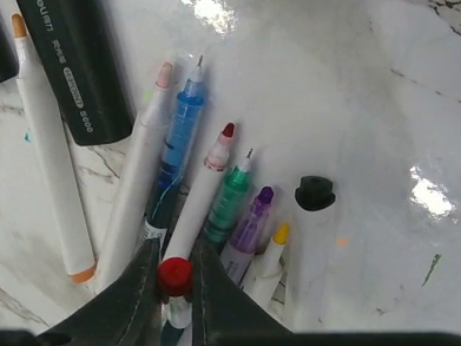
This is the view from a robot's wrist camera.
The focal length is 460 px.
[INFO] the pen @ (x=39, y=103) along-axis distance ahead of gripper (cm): 5
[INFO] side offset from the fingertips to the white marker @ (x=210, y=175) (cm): 1 right
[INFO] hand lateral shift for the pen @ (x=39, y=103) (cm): 5 left
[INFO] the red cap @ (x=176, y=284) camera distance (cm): 13
